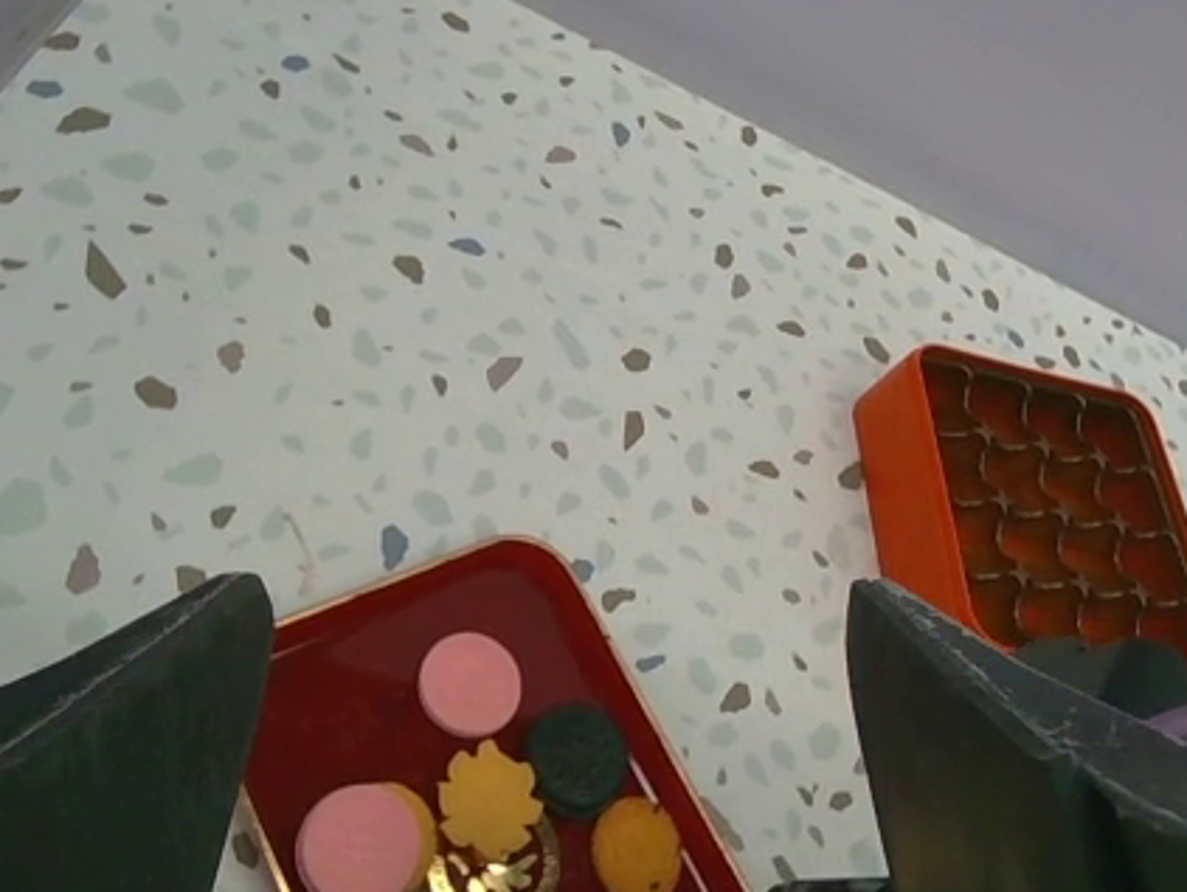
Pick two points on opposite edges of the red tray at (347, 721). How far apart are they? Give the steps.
Real size: about 16.3 cm
Edges: (276, 879), (640, 701)
Size in pixels = sqrt((640 - 276)^2 + (879 - 701)^2) = 405 px
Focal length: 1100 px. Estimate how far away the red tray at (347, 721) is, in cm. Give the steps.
Distance from the camera = focal length * real size / size in pixels = 1100 * 16.3 / 405 = 44.3 cm
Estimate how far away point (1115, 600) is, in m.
0.595
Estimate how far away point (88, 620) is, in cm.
42.0
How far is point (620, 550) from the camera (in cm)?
53.5
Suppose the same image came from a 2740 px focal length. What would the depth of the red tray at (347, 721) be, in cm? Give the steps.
Distance from the camera = focal length * real size / size in pixels = 2740 * 16.3 / 405 = 110.3 cm
